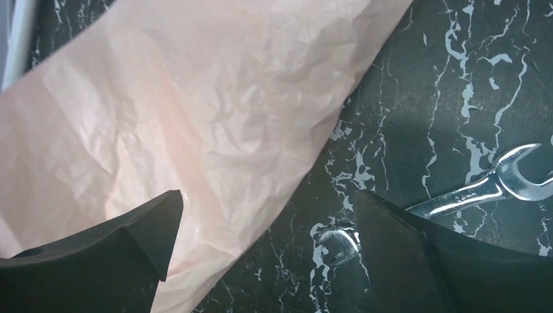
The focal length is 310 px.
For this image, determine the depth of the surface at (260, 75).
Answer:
0.262 metres
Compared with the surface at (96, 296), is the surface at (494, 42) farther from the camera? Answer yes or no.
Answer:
yes
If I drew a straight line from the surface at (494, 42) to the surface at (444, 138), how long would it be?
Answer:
0.088 metres
